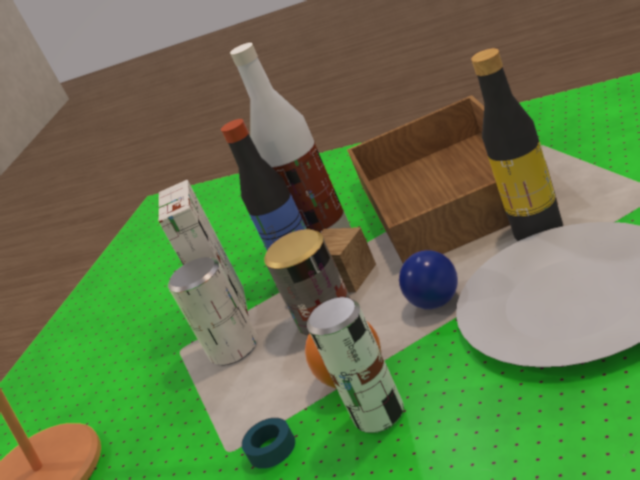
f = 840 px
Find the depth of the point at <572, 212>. 39.9 inches.
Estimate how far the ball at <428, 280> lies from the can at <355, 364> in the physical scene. 7.0 inches.
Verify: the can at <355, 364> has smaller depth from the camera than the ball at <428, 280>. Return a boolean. True
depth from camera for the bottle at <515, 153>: 36.6 inches.
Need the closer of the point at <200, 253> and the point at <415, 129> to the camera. The point at <200, 253>.
